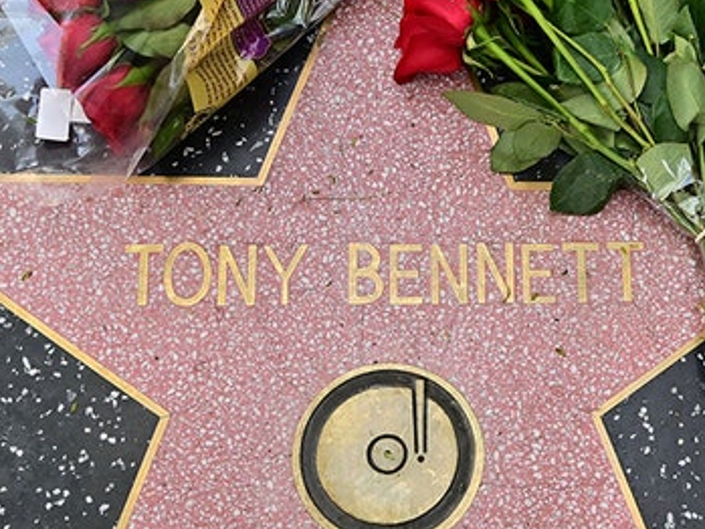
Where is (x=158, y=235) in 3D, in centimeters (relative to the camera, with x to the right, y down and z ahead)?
(-20, -3, 128)

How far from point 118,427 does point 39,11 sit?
0.44m

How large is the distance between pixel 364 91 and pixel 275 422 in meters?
0.37

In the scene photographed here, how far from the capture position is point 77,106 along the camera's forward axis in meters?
1.29

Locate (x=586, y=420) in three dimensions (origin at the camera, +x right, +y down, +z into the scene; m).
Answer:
(0.24, 0.16, 1.22)

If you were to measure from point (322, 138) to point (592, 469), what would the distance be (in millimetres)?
444

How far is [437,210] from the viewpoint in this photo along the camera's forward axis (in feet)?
4.22

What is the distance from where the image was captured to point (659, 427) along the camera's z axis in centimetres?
123

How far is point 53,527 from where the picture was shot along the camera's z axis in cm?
122

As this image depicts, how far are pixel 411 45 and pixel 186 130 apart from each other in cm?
25

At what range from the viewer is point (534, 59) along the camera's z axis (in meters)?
1.26

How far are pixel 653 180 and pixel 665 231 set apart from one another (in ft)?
0.32

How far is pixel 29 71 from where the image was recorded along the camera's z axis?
133 centimetres

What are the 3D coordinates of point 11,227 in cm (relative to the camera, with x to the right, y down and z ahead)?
(-35, -4, 129)

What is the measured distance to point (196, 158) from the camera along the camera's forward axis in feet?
4.29

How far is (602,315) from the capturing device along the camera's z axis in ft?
4.12

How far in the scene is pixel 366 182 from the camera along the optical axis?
4.25ft

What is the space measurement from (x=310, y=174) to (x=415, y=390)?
25cm
